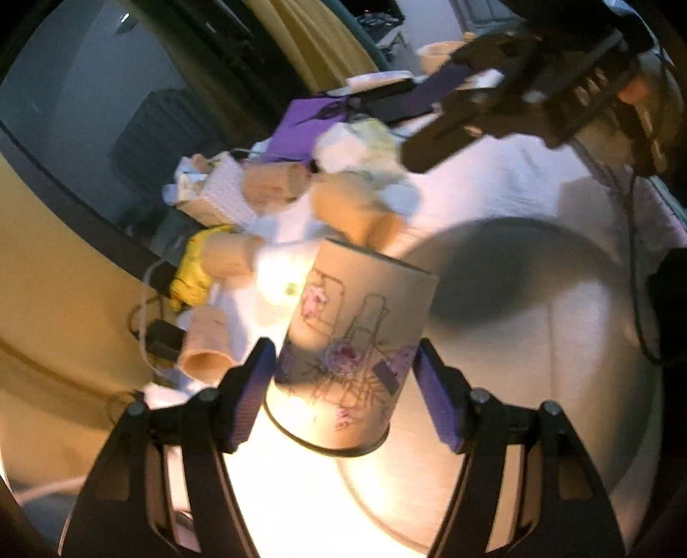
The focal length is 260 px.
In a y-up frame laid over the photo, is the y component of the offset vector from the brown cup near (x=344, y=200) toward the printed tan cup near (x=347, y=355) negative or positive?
negative
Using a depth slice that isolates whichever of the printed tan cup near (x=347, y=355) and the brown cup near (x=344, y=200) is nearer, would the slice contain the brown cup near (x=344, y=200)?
no
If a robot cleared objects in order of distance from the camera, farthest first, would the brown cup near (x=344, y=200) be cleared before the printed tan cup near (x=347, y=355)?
yes
